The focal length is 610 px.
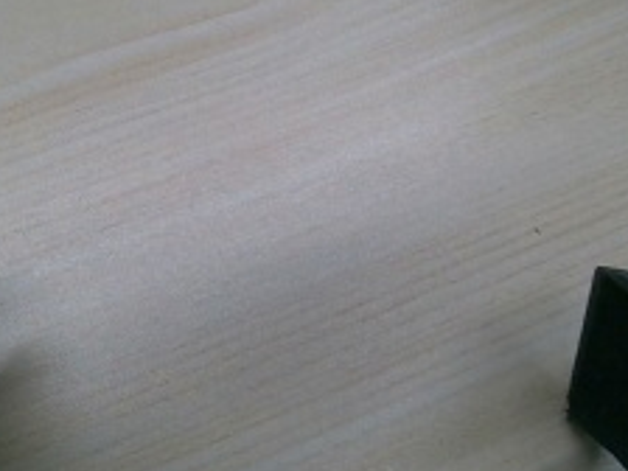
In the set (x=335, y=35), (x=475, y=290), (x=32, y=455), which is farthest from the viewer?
(x=335, y=35)

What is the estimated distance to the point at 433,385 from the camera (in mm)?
104

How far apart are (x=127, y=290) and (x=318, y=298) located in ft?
0.110

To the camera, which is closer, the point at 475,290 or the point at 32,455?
the point at 32,455

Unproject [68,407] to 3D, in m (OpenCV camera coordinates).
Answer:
(-0.040, 0.028, 0.094)

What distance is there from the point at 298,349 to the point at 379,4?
0.083 meters

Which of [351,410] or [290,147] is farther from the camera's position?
[290,147]

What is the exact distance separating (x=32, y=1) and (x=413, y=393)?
0.115 metres

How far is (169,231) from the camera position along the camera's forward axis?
10.9 cm

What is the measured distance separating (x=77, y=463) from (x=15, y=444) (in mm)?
11

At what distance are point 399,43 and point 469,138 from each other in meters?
0.027

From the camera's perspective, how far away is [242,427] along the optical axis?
96 millimetres

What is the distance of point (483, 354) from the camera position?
0.107 m

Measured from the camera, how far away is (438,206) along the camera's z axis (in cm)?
11.8

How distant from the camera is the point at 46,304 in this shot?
0.329 ft

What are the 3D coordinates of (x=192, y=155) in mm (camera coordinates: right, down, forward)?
(-24, -16, 117)

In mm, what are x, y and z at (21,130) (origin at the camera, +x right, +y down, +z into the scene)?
(-58, -21, 115)

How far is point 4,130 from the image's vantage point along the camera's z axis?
0.114 m

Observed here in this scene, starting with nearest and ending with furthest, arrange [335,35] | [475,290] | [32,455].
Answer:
1. [32,455]
2. [475,290]
3. [335,35]

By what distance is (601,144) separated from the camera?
0.427 ft

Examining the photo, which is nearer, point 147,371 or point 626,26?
point 147,371

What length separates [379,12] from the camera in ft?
0.461
